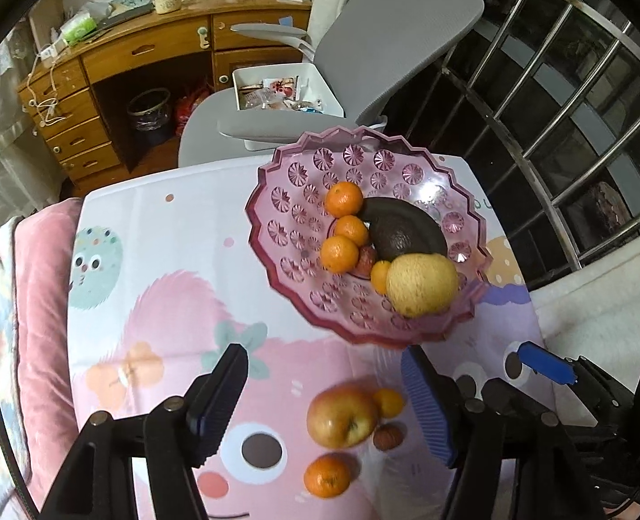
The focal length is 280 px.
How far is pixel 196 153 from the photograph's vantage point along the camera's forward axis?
2.031ft

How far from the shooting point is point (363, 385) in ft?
0.88

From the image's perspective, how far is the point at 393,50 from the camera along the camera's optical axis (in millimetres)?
409

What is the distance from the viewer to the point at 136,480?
17.7 cm

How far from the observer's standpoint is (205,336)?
263 millimetres

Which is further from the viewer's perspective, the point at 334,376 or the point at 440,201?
the point at 440,201

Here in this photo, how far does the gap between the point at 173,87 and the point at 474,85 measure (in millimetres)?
1340

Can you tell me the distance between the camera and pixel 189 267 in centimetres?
29.1

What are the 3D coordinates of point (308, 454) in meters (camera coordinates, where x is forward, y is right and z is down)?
(0.228, -0.012, 0.193)

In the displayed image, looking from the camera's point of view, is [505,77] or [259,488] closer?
[259,488]

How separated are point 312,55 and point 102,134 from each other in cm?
89.6

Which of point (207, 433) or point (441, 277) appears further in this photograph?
point (441, 277)

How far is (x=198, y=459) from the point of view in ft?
0.20

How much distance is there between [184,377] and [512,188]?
25.73 inches

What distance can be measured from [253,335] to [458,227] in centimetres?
27.3

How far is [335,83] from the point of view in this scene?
1.974 ft

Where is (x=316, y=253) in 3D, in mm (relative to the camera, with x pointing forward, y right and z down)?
(311, -4, -7)

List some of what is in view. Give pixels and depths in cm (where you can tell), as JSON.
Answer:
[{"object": "pink cut-glass bowl", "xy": [303, 207]}, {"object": "tangerine", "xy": [328, 474], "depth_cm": 19.4}, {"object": "brown nut-like fruit", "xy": [387, 437], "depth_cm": 22.4}, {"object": "wooden desk", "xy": [141, 57]}, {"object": "apple", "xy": [343, 414], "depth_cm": 20.0}, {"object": "yellow pear", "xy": [419, 283], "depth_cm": 22.5}]
